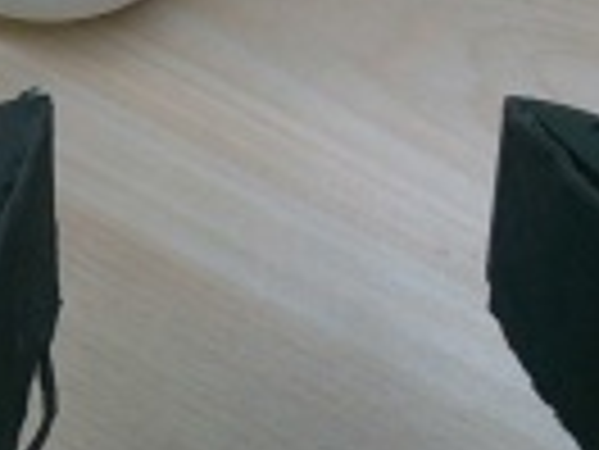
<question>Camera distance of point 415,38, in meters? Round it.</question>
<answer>Roughly 0.19 m.</answer>
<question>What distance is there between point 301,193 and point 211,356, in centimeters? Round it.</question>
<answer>Roughly 3 cm.</answer>
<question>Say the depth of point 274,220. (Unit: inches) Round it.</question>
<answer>Roughly 7 in.</answer>
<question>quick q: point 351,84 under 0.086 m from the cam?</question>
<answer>No.</answer>
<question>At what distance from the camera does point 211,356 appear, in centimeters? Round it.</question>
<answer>Roughly 16 cm.</answer>
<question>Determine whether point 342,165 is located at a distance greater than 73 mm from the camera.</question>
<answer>Yes.</answer>
